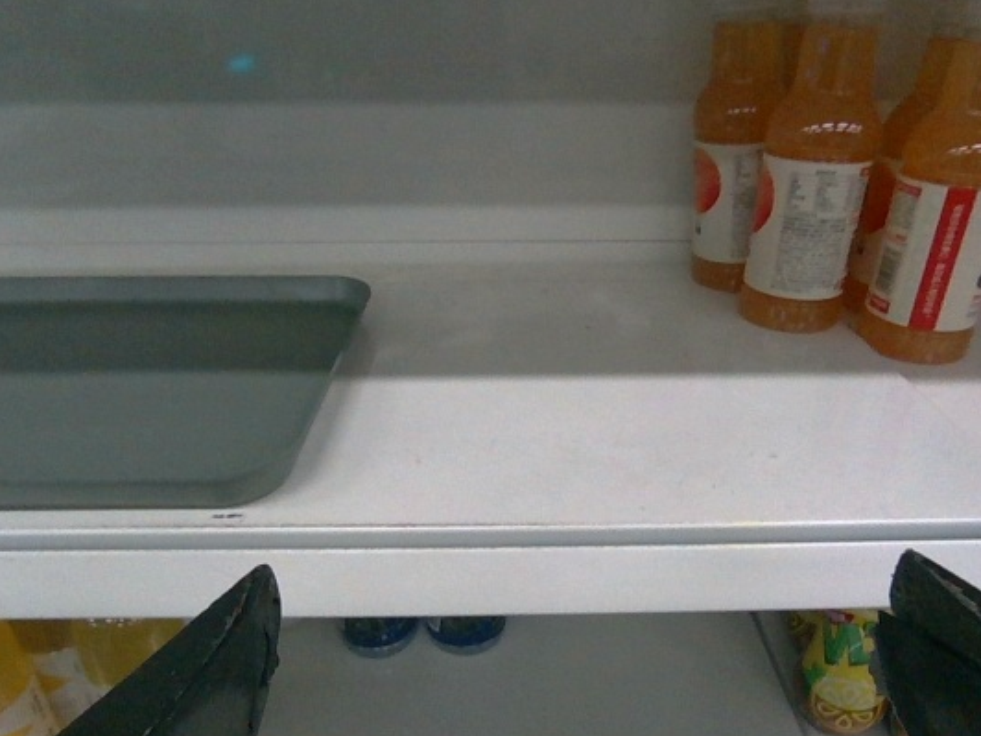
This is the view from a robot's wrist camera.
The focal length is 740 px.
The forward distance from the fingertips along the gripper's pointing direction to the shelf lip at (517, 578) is 15.0 cm.
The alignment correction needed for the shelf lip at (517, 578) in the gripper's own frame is 0.9 cm left and 13.8 cm down.
